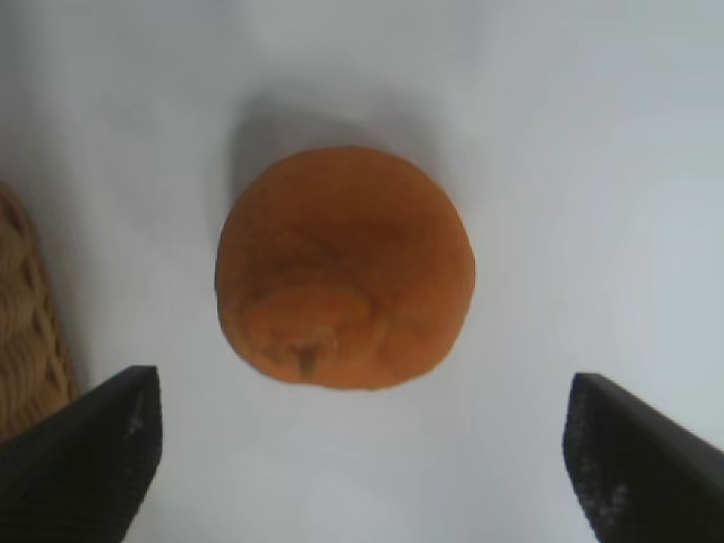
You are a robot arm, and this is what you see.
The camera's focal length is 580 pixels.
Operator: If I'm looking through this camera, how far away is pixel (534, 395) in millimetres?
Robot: 214 mm
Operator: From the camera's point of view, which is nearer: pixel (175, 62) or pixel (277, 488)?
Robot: Pixel (175, 62)
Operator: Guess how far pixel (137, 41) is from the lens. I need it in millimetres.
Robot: 205 mm
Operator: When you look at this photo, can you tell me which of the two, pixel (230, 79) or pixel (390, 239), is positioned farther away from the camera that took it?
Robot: Pixel (230, 79)
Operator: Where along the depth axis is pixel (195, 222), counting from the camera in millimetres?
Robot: 217 mm
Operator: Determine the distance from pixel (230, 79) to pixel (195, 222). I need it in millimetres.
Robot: 53 mm
